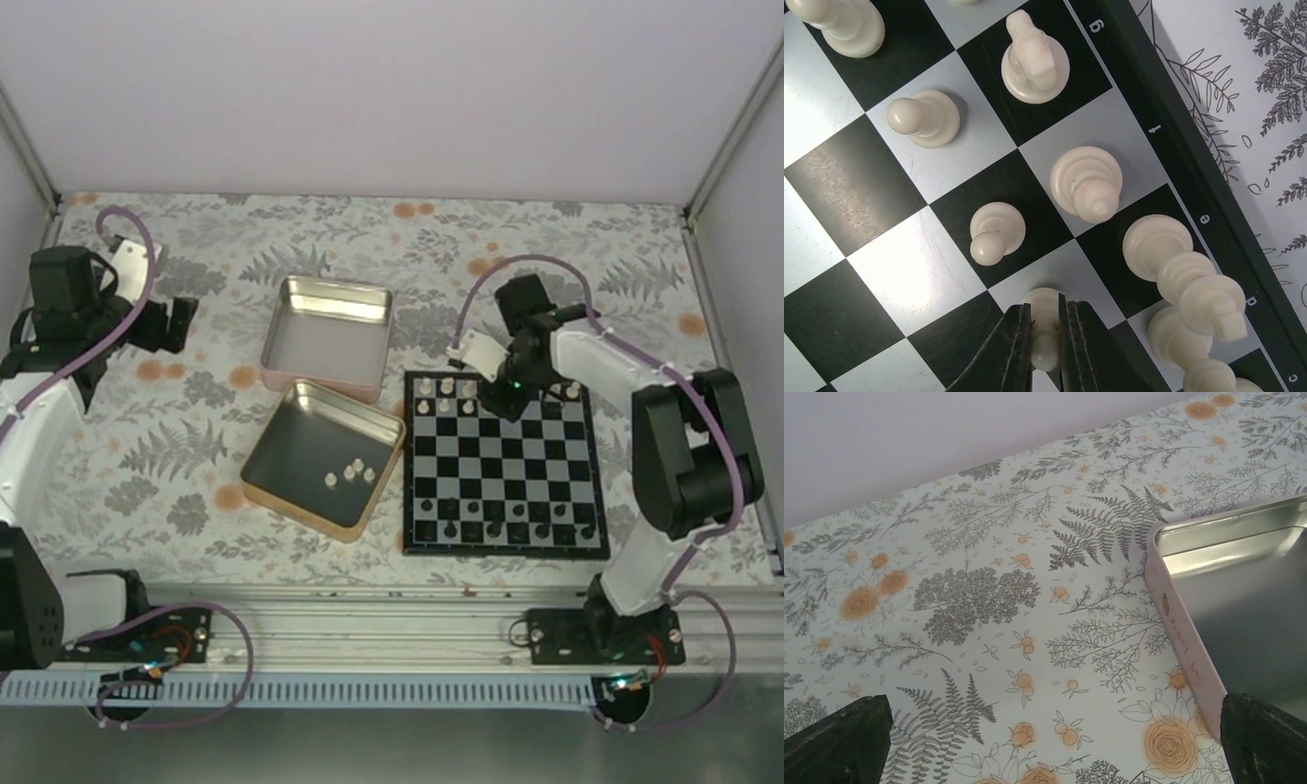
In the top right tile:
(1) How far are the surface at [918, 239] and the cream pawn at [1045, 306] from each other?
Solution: 1.7 inches.
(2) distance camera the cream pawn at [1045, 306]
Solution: 3.8 inches.
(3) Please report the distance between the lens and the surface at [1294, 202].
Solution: 4.7 inches.
